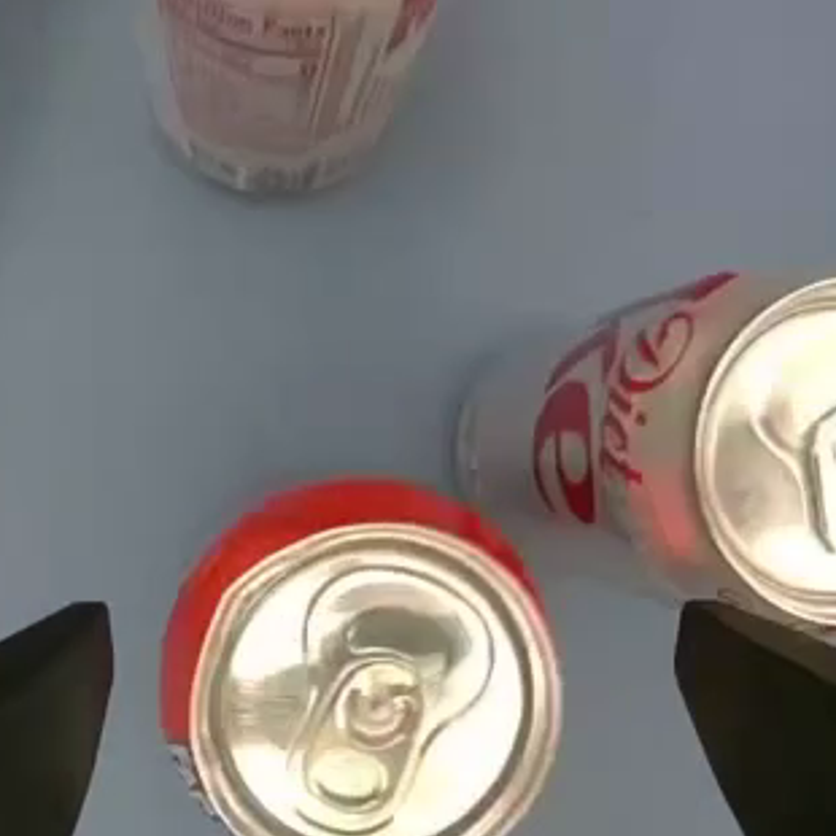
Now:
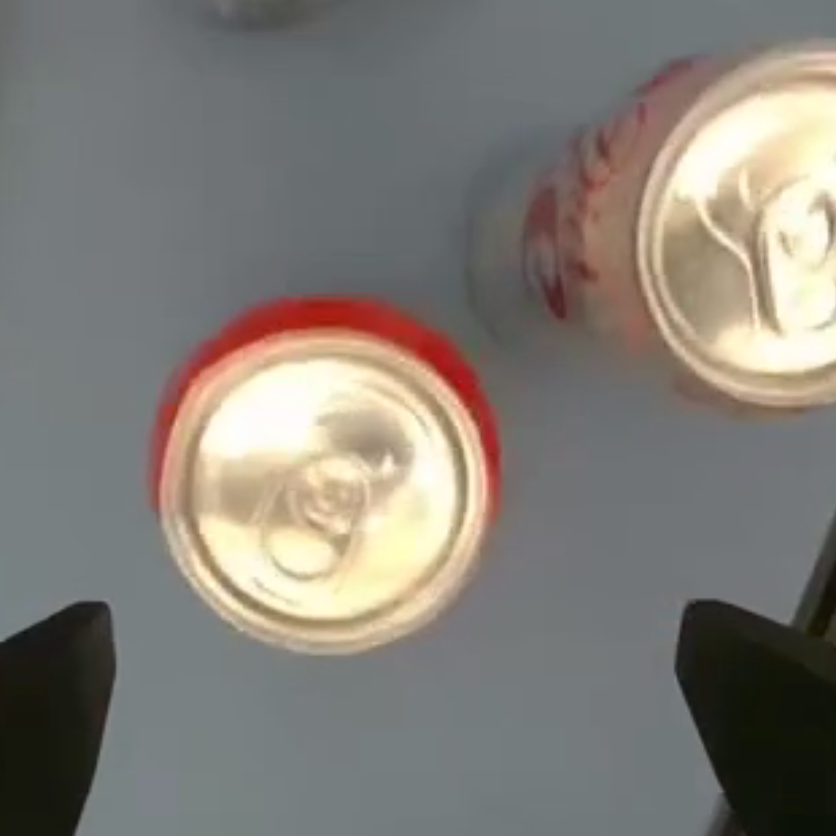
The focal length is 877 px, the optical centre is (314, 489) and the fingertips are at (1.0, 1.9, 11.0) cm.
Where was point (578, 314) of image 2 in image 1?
[610, 514]
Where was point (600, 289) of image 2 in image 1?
[643, 491]
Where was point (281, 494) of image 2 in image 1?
[326, 705]
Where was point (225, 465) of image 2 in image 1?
[265, 665]
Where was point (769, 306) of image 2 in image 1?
[821, 520]
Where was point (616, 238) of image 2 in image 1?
[668, 441]
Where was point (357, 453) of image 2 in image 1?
[412, 654]
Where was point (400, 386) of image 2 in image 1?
[460, 579]
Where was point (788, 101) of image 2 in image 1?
[834, 321]
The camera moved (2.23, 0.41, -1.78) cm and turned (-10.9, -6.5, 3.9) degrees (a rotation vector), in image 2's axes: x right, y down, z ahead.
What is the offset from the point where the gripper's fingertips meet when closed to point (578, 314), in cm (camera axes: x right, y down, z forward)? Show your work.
In image 1: (610, 514)
Lens distortion: small
Without the rotation = (610, 514) rotated by (10.9, 6.5, -3.9) degrees = (727, 318)
Shift in x = 727 - 578 = 149 px
Pixels from centre = 727 - 314 = 413 px
Depth = (focal length * move right - pixels from centre * move ahead) / shift = (877 * 2.23 - 413 * (-1.78)) / 149 = (1955.71 - (-735.14)) / 149 = 2690.85 / 149 = 18.1 cm
Right of the camera = (x - centre x) * depth / focal length = (578 - 314) * 18.1 / 877 = 5.4 cm
Down from the camera = (y - centre y) * depth / focal length = (314 - 489) * 18.1 / 877 = -3.6 cm
Offset = (right, down, depth) - fingertips = (5.4, -3.6, 18.1) - (1.0, 1.9, 11.0) = (4.4, -5.5, 7.1) cm
If I closed now, would that point be between the fingertips? no
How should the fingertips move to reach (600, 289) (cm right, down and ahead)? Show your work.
In image 1: (643, 491)
Lens distortion: small
Without the rotation = (643, 491) rotated by (10.9, 6.5, -3.9) degrees = (764, 290)
Shift in x = 764 - 600 = 164 px
Pixels from centre = 764 - 314 = 450 px
Depth = (focal length * move right - pixels from centre * move ahead) / shift = (877 * 2.23 - 450 * (-1.78)) / 164 = (1955.71 - (-801)) / 164 = 2756.71 / 164 = 16.8 cm
Right of the camera = (x - centre x) * depth / focal length = (600 - 314) * 16.8 / 877 = 5.5 cm
Down from the camera = (y - centre y) * depth / focal length = (289 - 489) * 16.8 / 877 = -3.8 cm
Offset = (right, down, depth) - fingertips = (5.5, -3.8, 16.8) - (1.0, 1.9, 11.0) = (4.5, -5.7, 5.8) cm
If I closed now, would that point be between the fingertips? no
